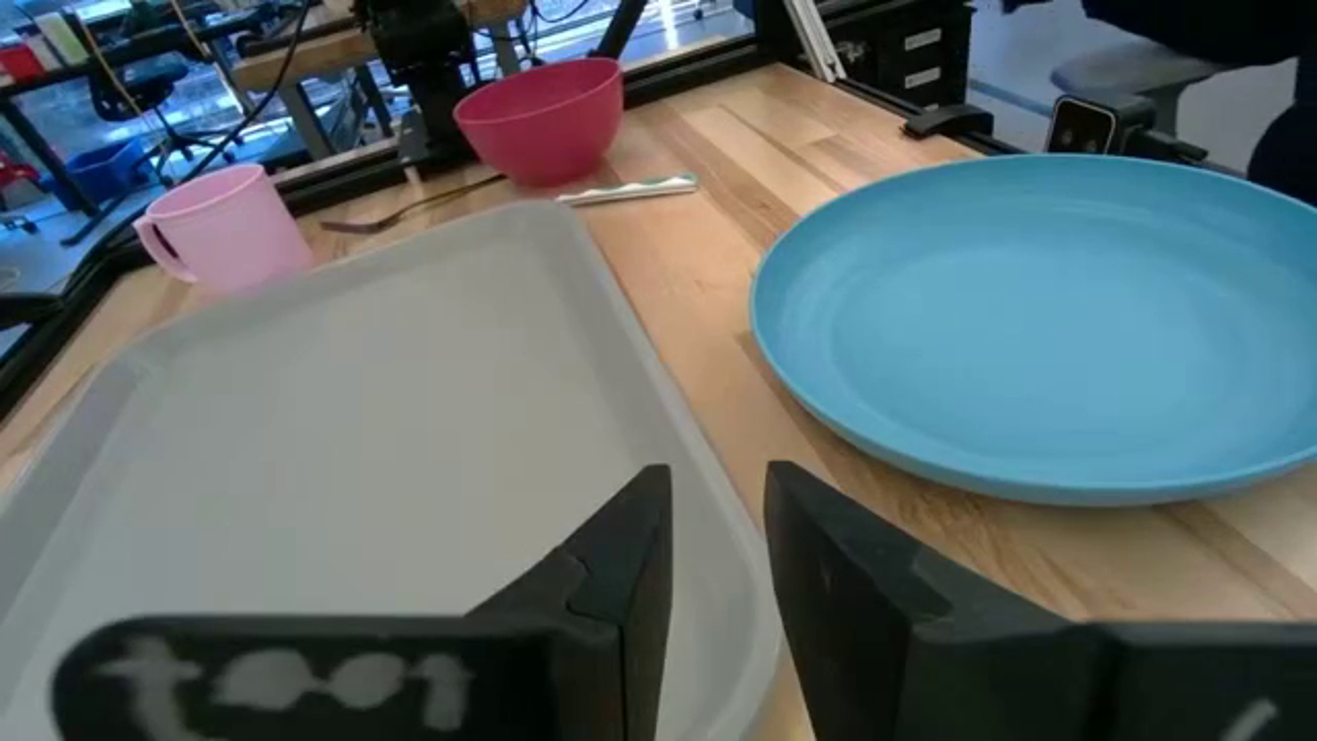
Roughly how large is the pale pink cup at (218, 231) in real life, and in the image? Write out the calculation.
True size ≈ 9.4 cm
Opposite edges: (193, 181), (246, 286)
Size in pixels = √((246 − 193)² + (286 − 181)²) = 118 px
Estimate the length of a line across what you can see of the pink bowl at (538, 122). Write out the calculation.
True size ≈ 13.0 cm
Opposite edges: (476, 149), (622, 101)
Size in pixels = √((622 − 476)² + (149 − 101)²) = 154 px
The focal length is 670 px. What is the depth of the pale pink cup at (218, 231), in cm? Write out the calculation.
Distance = focal length × true size / size in pixels = 670 × 9.4 / 118 = 53.4 cm
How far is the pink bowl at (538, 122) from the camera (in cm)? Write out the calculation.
Distance = focal length × true size / size in pixels = 670 × 13.0 / 154 = 56.6 cm
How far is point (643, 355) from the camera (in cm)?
33.4
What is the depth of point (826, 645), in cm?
7.8
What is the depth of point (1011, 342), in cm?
31.1
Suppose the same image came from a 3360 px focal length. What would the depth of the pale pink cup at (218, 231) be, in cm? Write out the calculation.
Distance = focal length × true size / size in pixels = 3360 × 9.4 / 118 = 267.7 cm
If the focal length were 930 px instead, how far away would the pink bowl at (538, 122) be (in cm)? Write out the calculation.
Distance = focal length × true size / size in pixels = 930 × 13.0 / 154 = 78.5 cm
